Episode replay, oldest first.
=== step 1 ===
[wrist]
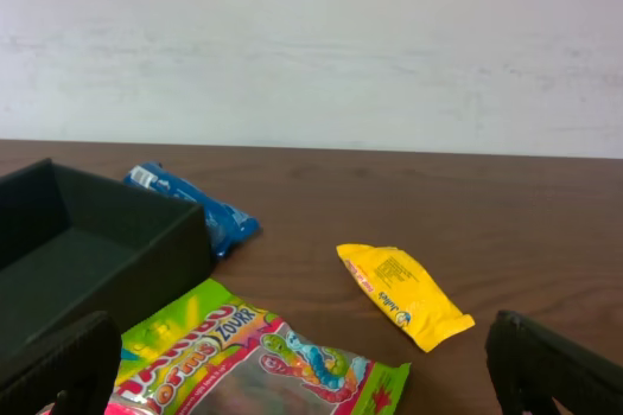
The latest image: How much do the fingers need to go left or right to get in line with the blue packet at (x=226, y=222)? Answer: Left: 0.073 m
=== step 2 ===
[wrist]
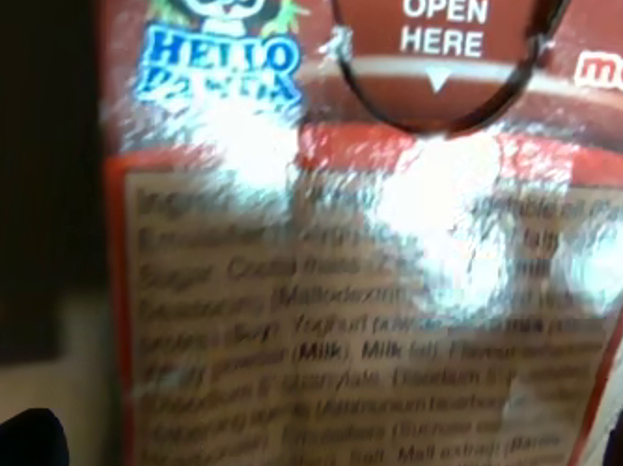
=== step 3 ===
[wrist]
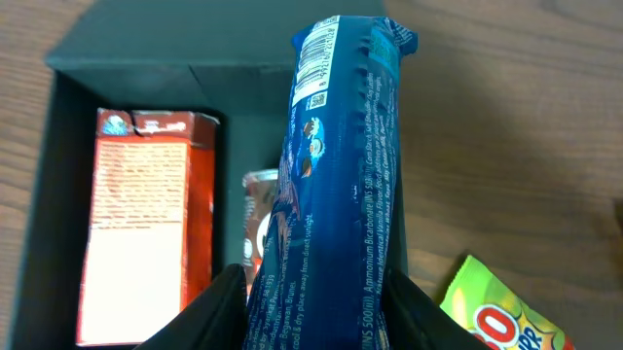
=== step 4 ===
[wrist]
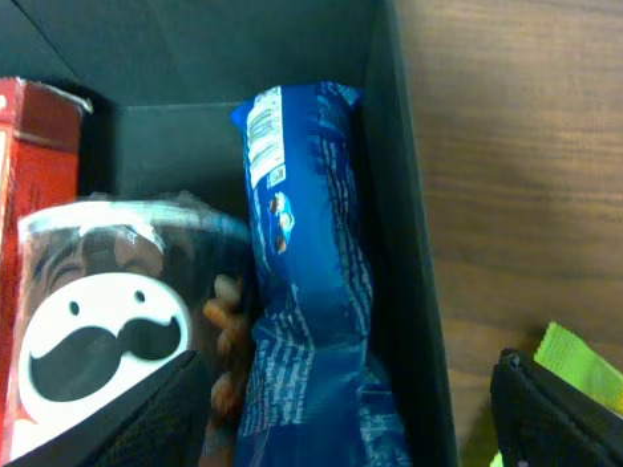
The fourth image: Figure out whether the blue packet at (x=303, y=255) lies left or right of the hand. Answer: Left
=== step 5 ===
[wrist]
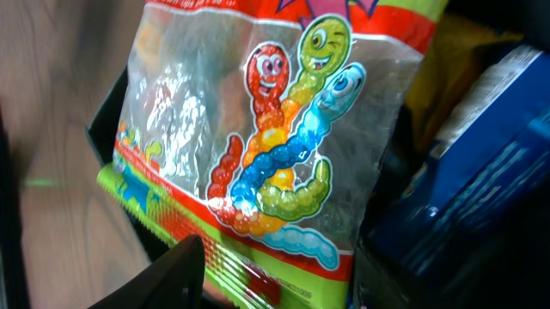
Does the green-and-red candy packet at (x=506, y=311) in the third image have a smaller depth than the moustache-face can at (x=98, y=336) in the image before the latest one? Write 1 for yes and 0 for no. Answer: 0
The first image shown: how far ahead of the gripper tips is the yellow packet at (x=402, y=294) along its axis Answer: 0.180 m
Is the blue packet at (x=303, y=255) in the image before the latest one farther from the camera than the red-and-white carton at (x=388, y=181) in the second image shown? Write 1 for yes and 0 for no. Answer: 1
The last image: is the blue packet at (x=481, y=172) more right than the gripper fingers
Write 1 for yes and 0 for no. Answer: 1
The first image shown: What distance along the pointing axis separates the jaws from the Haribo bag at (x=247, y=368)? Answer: 0.107 m
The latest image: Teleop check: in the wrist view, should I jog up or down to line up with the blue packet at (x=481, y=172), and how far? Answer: Up: 0.024 m
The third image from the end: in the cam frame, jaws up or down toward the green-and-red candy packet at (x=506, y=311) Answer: Down
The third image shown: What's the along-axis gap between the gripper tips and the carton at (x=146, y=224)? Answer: 0.087 m
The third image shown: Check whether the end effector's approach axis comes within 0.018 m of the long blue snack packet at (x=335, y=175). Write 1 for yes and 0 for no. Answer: 0
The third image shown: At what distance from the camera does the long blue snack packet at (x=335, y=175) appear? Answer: 0.084 m
